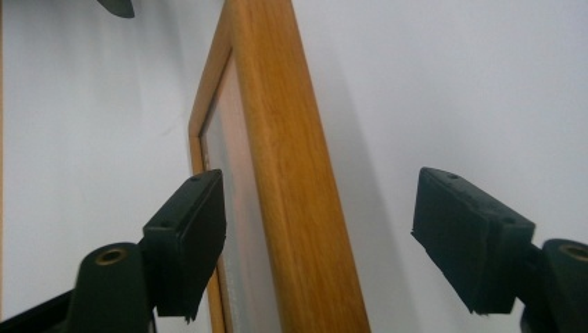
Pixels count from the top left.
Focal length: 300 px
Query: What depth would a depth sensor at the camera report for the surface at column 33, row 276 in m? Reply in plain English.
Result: About 0.18 metres from the camera.
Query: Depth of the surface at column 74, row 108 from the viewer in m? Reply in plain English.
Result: Somewhere near 0.21 metres.
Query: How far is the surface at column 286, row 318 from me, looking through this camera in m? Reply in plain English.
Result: Close to 0.07 metres.
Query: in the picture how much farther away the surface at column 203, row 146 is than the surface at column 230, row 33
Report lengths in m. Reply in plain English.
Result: About 0.08 metres further away.
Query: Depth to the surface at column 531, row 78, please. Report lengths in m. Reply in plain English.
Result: The depth is 0.20 metres.
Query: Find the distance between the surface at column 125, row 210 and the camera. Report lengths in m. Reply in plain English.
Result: 0.19 metres or so.
